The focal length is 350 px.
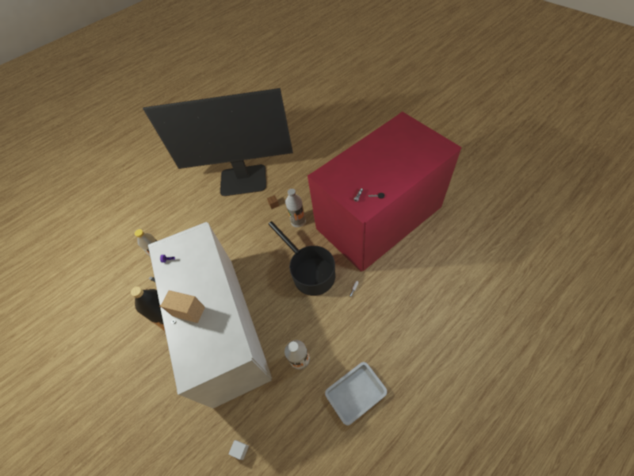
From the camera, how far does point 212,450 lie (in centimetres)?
109.4

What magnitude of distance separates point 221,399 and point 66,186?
1.398 meters

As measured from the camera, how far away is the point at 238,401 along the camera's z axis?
3.819 ft

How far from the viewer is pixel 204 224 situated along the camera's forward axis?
1225 millimetres

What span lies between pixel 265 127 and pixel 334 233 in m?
0.523

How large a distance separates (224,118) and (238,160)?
22.8 centimetres

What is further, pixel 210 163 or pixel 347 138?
pixel 347 138

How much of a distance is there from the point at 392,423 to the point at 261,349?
48.4 centimetres

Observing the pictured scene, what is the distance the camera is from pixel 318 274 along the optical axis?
4.545ft

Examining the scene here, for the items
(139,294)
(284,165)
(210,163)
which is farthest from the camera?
(284,165)

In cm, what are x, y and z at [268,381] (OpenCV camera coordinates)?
(-16.3, 47.8, 117.9)

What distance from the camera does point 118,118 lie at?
2.052 meters

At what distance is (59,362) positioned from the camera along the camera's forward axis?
4.235 feet

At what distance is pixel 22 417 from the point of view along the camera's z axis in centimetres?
119.7

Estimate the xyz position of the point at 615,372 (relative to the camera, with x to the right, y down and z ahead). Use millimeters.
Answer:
(938, 422, 1109)

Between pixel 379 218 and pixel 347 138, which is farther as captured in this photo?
pixel 347 138

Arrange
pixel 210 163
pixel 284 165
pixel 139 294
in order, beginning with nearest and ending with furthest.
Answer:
pixel 139 294, pixel 210 163, pixel 284 165

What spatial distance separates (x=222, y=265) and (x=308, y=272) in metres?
0.377

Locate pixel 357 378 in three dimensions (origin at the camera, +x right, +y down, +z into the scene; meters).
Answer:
(0.132, 0.464, 1.165)

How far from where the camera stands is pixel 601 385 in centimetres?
109.4

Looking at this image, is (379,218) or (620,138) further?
(620,138)

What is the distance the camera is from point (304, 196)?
5.283ft

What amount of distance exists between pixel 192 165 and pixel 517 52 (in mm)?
1934
